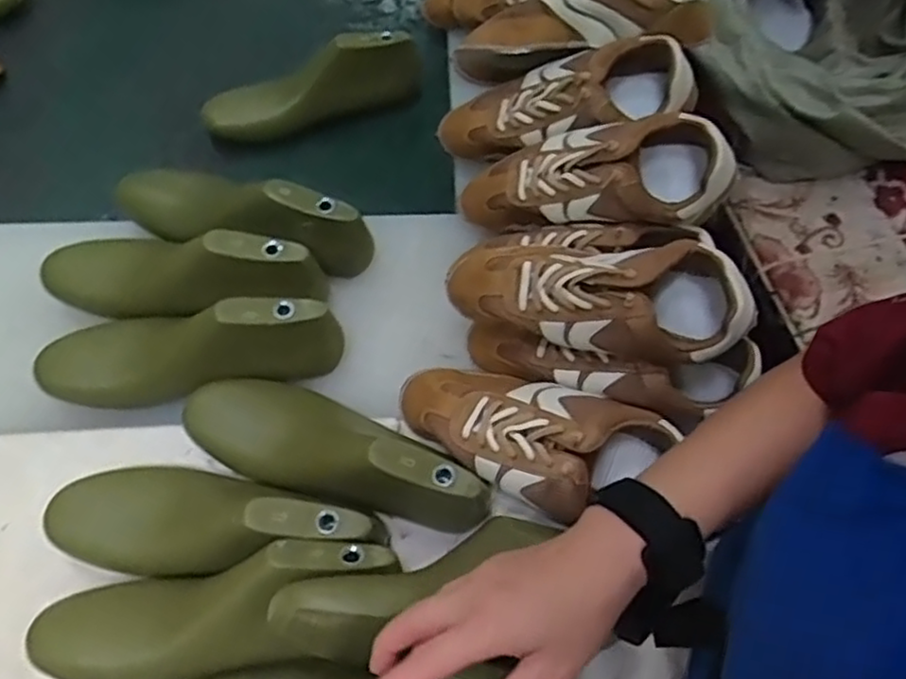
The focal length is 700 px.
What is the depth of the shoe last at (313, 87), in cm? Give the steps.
Edge pixels: (203, 120), (419, 53)
Actual span across the view ≈ 25.6 cm
Span in pixels = √((419 − 203)² + (120 − 53)²) = 226 px
Depth = focal length × actual span ÷ span in pixels = 700 × 25.6 ÷ 226 = 79.3 cm
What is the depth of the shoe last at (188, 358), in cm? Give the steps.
Edge pixels: (35, 378), (340, 325)
Actual span across the view ≈ 25.2 cm
Span in pixels = √((340 − 35)² + (378 − 325)²) = 310 px
Depth = focal length × actual span ÷ span in pixels = 700 × 25.2 ÷ 310 = 56.9 cm
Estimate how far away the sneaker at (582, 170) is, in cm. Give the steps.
Edge pixels: (468, 182), (736, 175)
Actual span across the view ≈ 24.7 cm
Span in pixels = √((736 − 468)² + (182 − 175)²) = 268 px
Depth = focal length × actual span ÷ span in pixels = 700 × 24.7 ÷ 268 = 64.5 cm
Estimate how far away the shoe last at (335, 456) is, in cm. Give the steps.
Edge pixels: (183, 407), (490, 491)
Actual span across the view ≈ 24.4 cm
Span in pixels = √((490 − 183)² + (491 − 407)²) = 318 px
Depth = focal length × actual span ÷ span in pixels = 700 × 24.4 ÷ 318 = 53.7 cm
